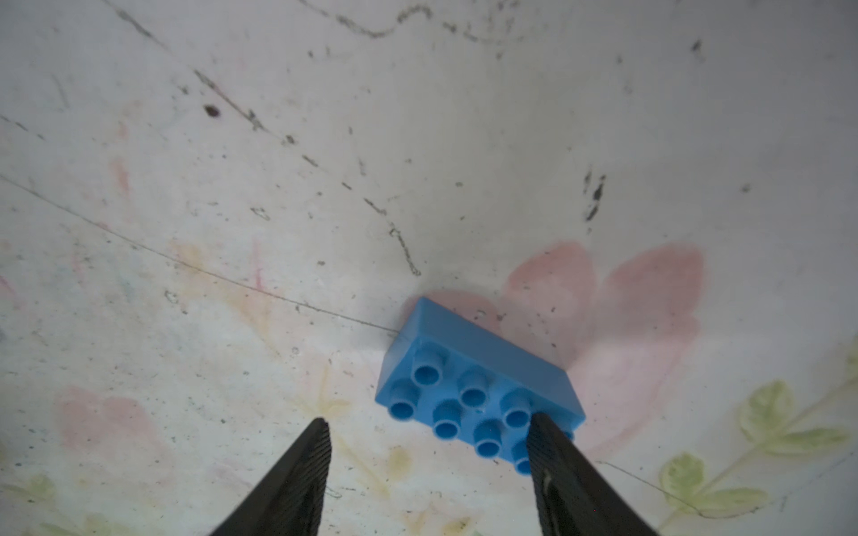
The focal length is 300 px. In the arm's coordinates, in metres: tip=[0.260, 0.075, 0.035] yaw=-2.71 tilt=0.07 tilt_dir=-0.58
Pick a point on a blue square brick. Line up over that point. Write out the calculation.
Blue square brick: at (460, 380)
Where the gripper would land: (427, 420)
Offset right in the picture ≈ 0.010 m
Offset up in the picture ≈ 0.015 m
Picture right, in the arm's axes = (cos(yaw), sin(yaw)) = (cos(-2.71), sin(-2.71)) = (-0.908, -0.418)
Picture up, in the arm's axes = (-sin(yaw), cos(yaw)) = (0.418, -0.908)
Move = offset right × picture right + offset up × picture up = 0.010 × (-0.908, -0.418) + 0.015 × (0.418, -0.908) = (-0.003, -0.018) m
Goal = tip + move = (0.260, 0.075) + (-0.003, -0.018) = (0.257, 0.057) m
Length of the move = √((-0.003)² + (-0.018)²) = 0.018 m
Lined up before moving (within 0.02 m)? 0.018 < 0.02, so yes
